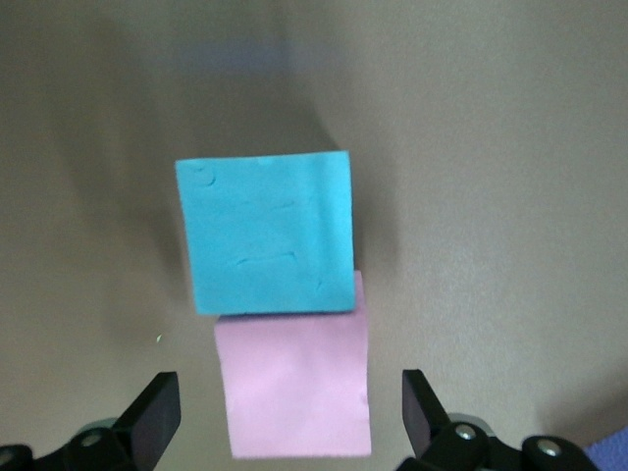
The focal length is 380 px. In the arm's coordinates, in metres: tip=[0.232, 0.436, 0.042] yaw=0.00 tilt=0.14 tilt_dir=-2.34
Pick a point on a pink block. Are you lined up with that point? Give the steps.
Pink block: at (293, 388)
Spot straight below the gripper: (291, 375)
Gap right in the image ~ 0.003 m
Gap up in the image ~ 0.002 m
Image right, in the arm's axes = (cos(yaw), sin(yaw)) = (cos(0.00), sin(0.00)) = (1.000, 0.000)
Image up, in the arm's axes = (-sin(yaw), cos(yaw)) = (0.000, 1.000)
Move = gap right * image right + gap up * image up = 0.003 * (1.000, 0.000) + 0.002 * (0.000, 1.000) = (0.003, 0.002) m
Target = tip + move = (0.232, 0.436) + (0.003, 0.002) = (0.235, 0.438) m
Length of the move = sqrt(0.003**2 + 0.002**2) = 0.004 m
Lined up (within 0.02 m)? 0.004 < 0.02, so yes
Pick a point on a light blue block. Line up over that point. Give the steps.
Light blue block: at (267, 230)
Spot straight below the gripper: (291, 375)
Gap right in the image ~ -0.005 m
Gap up in the image ~ 0.067 m
Image right, in the arm's axes = (cos(yaw), sin(yaw)) = (cos(0.00), sin(0.00)) = (1.000, 0.000)
Image up, in the arm's axes = (-sin(yaw), cos(yaw)) = (0.000, 1.000)
Move = gap right * image right + gap up * image up = -0.005 * (1.000, 0.000) + 0.067 * (0.000, 1.000) = (-0.005, 0.067) m
Target = tip + move = (0.232, 0.436) + (-0.005, 0.067) = (0.227, 0.503) m
Length of the move = sqrt((-0.005)**2 + 0.067**2) = 0.067 m
Lined up to begin with (within 0.02 m)? 0.067 >= 0.02, so no
